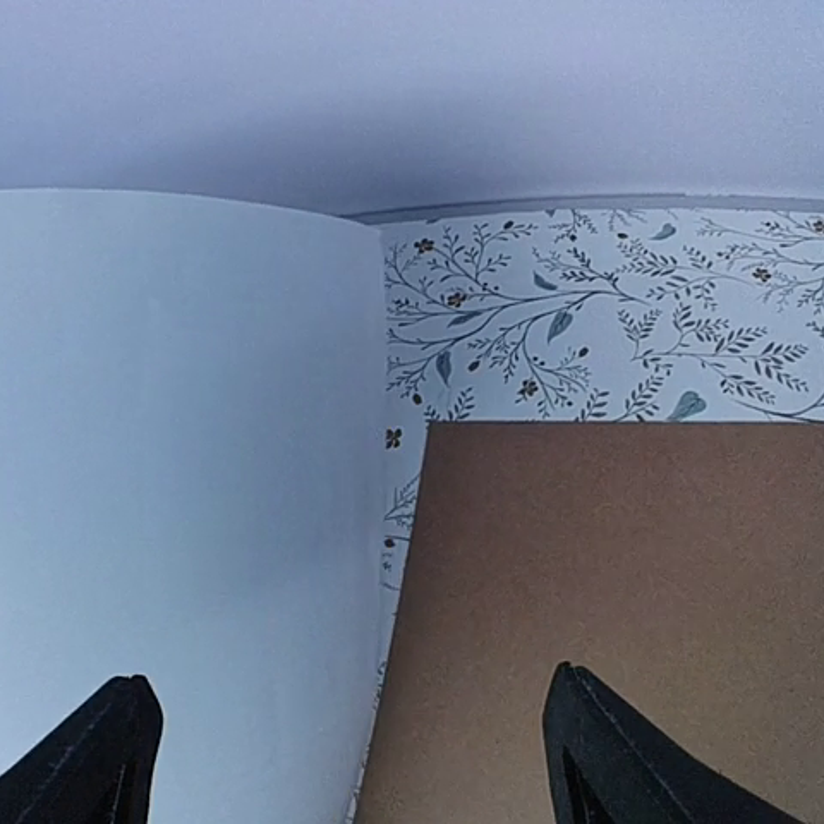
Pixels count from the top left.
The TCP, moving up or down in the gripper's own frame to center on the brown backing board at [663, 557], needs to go 0.130 m down.
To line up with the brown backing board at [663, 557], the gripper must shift right.
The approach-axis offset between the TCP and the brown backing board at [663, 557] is 0.185 m.
